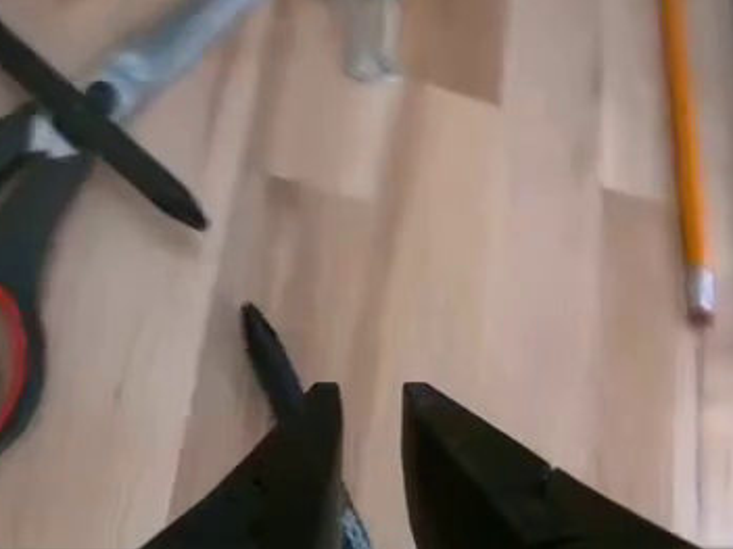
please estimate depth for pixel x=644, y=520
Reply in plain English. Pixel x=644, y=520 sits about 6.4 cm away.
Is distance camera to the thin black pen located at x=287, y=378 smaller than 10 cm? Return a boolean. False
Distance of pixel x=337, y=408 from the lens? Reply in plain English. It's roughly 9.2 cm from the lens.
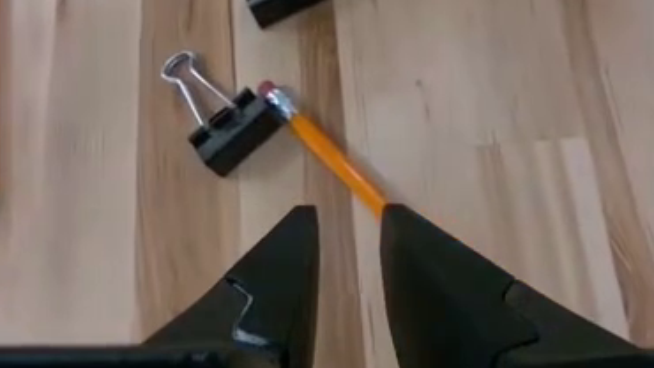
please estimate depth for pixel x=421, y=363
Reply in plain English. Pixel x=421, y=363 sits about 8.4 cm away.
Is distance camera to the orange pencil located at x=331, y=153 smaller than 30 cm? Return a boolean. True
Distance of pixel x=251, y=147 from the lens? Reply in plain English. It's roughly 22.8 cm from the lens.
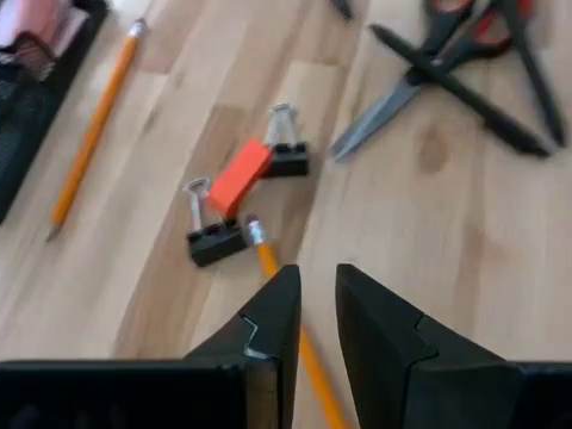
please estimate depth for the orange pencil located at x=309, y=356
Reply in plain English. The orange pencil located at x=309, y=356 sits about 20.3 cm away.
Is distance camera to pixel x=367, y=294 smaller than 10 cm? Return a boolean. True
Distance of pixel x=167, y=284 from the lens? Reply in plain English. It's roughly 23.0 cm from the lens.
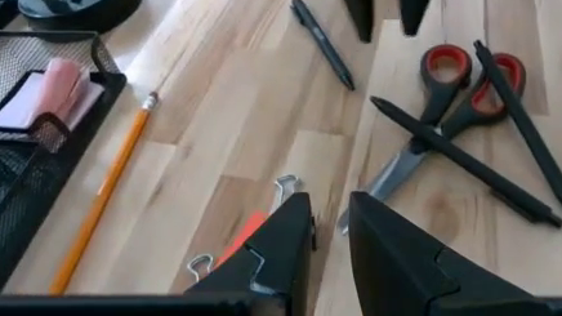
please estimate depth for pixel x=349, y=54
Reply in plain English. Pixel x=349, y=54 sits about 35.9 cm away.
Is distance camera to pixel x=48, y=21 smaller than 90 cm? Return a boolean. True
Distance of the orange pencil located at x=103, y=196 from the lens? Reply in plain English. It's roughly 30.5 cm from the lens.
